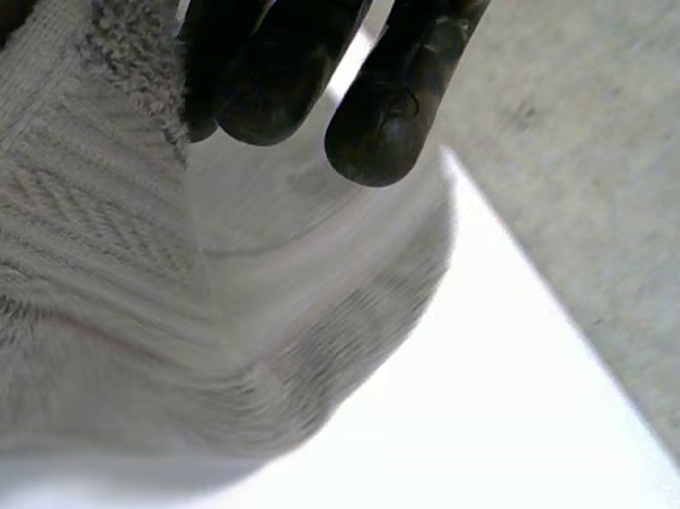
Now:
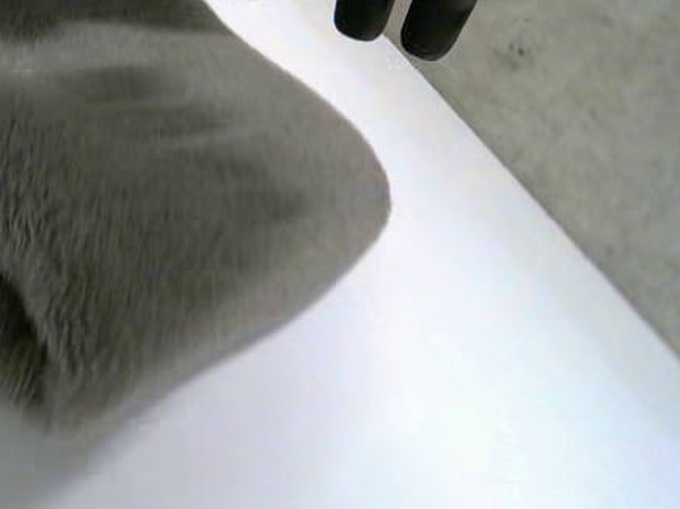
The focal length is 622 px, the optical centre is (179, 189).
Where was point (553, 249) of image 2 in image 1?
[541, 311]
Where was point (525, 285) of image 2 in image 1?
[506, 342]
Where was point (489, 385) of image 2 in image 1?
[452, 435]
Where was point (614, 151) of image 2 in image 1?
[614, 221]
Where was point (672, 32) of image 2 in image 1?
out of view
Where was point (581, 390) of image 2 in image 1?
[550, 454]
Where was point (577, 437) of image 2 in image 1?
[537, 500]
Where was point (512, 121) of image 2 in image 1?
[515, 180]
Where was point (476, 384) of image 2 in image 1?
[439, 431]
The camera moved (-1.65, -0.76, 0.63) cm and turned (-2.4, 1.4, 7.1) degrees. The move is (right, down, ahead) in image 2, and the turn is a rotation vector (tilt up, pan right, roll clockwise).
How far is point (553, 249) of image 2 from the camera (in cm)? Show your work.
Same point in image 1: (541, 311)
Lens distortion: small
Without the rotation = (541, 311) rotated by (2.4, -1.4, -7.1) degrees = (529, 239)
Parallax in x = 529 - 553 = -24 px
Pixels from centre = 529 - 179 = 350 px
Depth = (focal length * move right - pixels from centre * move ahead) / parallax = (622 * (-1.65) - 350 * 0.63) / (-24) = (-1026.3 - 220.5) / (-24) = -1246.8 / (-24) = 51.9 cm
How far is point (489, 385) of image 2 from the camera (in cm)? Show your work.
Same point in image 1: (452, 435)
Lens distortion: small
Without the rotation = (452, 435) rotated by (2.4, -1.4, -7.1) degrees = (456, 369)
Parallax in x = 456 - 489 = -33 px
Pixels from centre = 456 - 179 = 277 px
Depth = (focal length * move right - pixels from centre * move ahead) / parallax = (622 * (-1.65) - 277 * 0.63) / (-33) = (-1026.3 - 174.51) / (-33) = -1200.81 / (-33) = 36.4 cm
